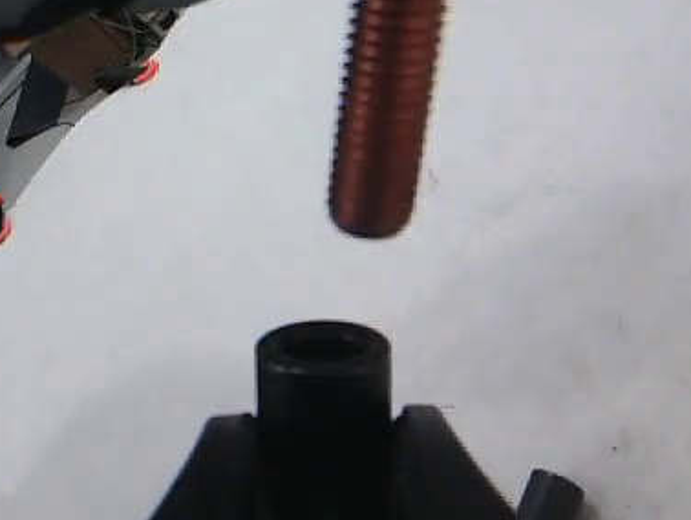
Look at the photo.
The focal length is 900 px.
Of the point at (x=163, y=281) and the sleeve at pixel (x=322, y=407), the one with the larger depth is the point at (x=163, y=281).
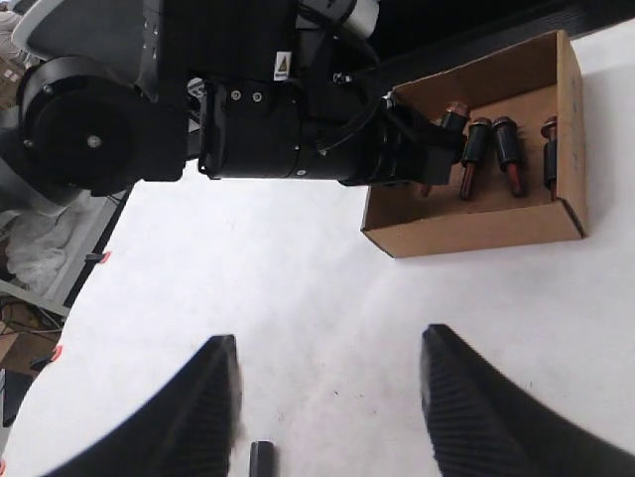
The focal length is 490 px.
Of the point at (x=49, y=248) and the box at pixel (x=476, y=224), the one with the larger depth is the point at (x=49, y=248).
